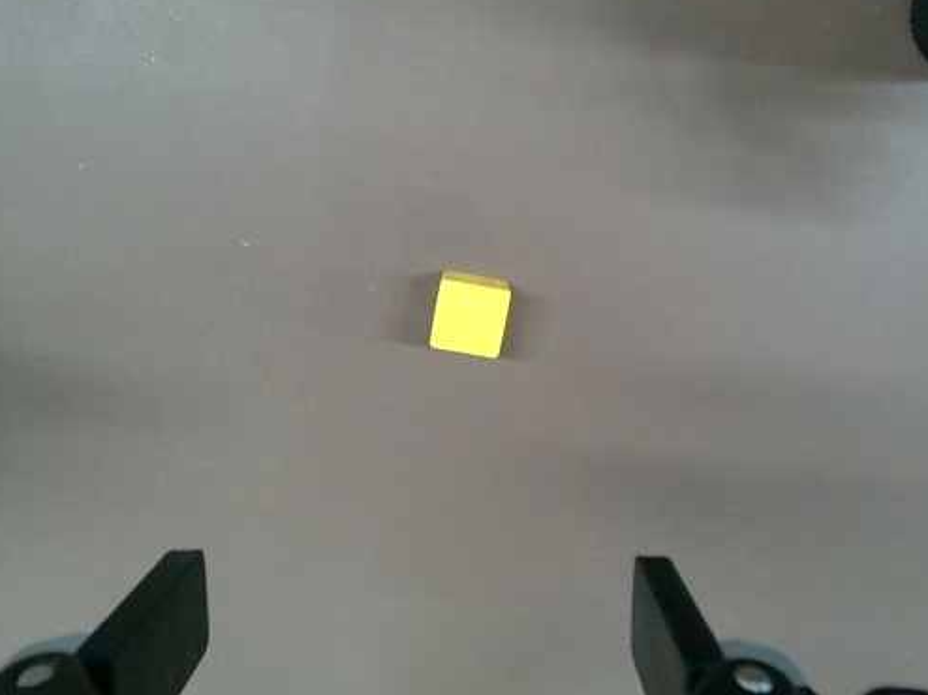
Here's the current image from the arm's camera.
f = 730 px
Which direction and how far sideways to align the fingertips with the block at pixel (470, 316) (cm)? Right 1.1 centimeters.
Tell me whether the jaws would still fall short of the block at pixel (470, 316) once pushed 80 centimeters along their axis. Answer yes or no. No.
What's the tool-frame vertical offset between the gripper's line and the block at pixel (470, 316) (cm)? Up 1.5 centimeters.
